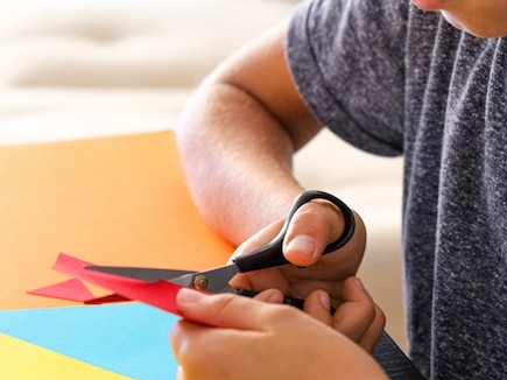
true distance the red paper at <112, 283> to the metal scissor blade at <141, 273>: 26 millimeters
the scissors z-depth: 931 millimeters
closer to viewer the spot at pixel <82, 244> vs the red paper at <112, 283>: the red paper at <112, 283>
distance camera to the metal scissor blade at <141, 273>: 857 millimeters
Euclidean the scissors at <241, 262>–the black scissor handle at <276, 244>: 25 millimeters
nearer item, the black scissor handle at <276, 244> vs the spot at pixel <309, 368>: the spot at pixel <309, 368>
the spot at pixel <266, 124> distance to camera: 1265 millimeters
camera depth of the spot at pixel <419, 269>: 1140 millimeters
